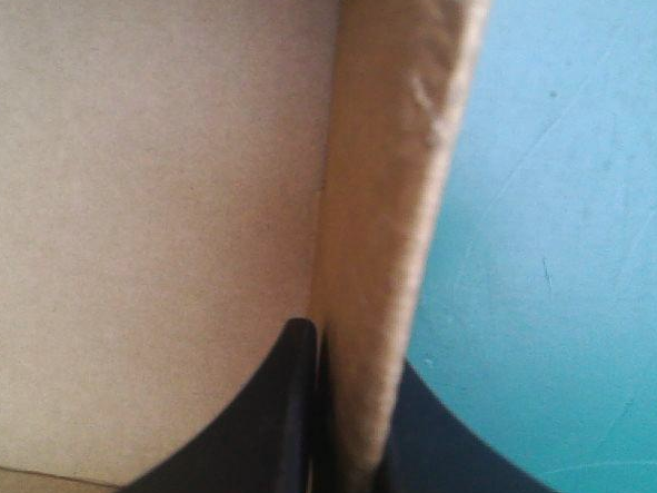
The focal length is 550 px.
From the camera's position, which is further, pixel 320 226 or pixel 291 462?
pixel 320 226

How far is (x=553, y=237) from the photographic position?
169 millimetres

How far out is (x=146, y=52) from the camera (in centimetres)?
15.7

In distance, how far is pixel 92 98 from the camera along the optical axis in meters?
0.161

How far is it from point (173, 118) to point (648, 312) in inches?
6.23

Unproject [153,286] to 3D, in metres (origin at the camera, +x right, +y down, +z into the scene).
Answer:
(-0.056, 0.013, 0.177)

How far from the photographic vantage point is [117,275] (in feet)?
0.578

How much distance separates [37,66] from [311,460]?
134mm

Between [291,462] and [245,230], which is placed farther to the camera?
[245,230]

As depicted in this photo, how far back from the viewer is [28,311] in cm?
18.1

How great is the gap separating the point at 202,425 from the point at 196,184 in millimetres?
82

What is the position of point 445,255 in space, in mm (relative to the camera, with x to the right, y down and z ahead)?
(36, 3, 172)

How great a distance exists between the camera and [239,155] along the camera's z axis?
0.164 m

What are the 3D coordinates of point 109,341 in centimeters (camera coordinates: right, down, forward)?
(-7.1, 3.1, 18.3)

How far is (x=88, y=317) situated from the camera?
181 mm

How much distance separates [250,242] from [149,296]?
0.124 ft

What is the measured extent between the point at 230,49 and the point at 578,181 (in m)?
0.110

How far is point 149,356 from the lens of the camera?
18.4 centimetres

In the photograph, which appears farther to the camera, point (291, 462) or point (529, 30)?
point (529, 30)

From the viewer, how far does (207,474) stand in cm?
6.6

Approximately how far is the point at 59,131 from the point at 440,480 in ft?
0.488
